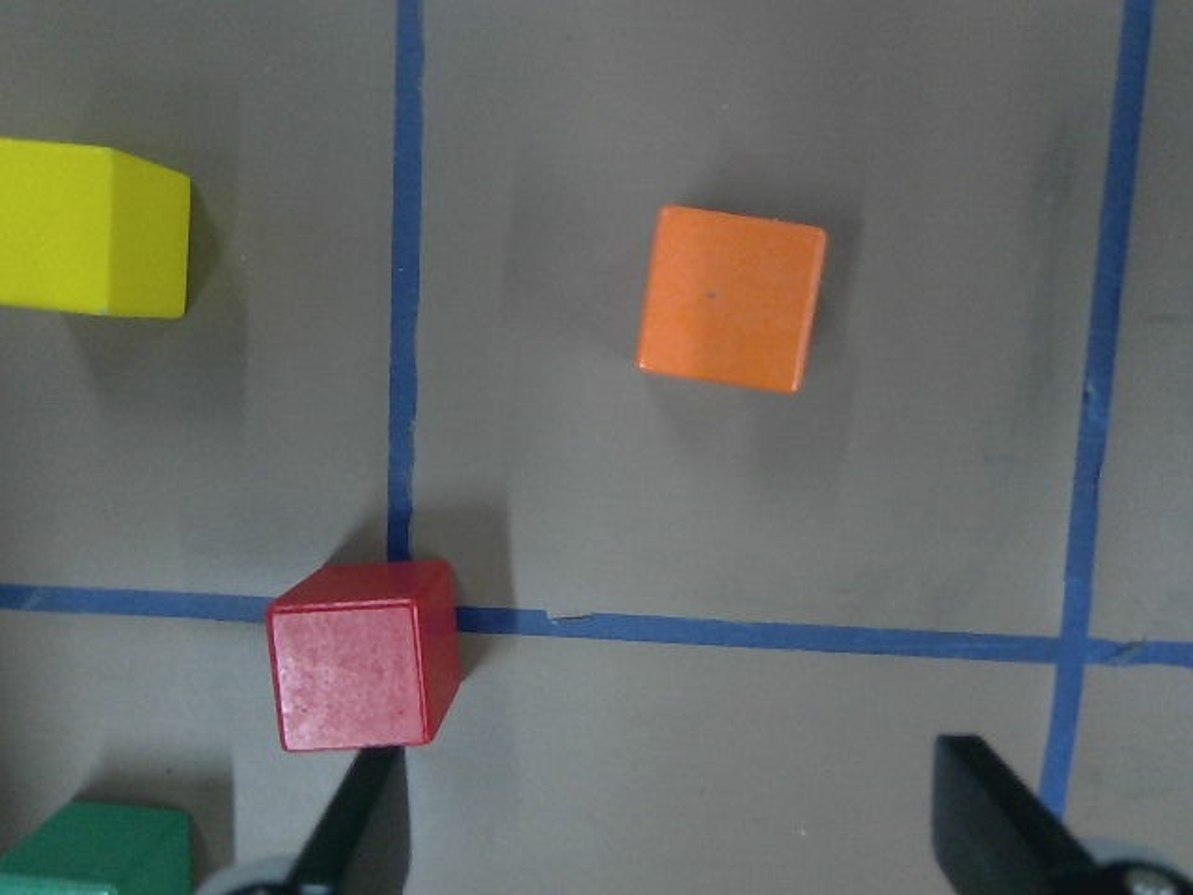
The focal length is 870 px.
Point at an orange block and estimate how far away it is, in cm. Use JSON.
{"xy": [735, 280], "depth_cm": 24.9}
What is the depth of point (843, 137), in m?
0.29
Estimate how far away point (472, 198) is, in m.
0.30
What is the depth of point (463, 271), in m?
0.30
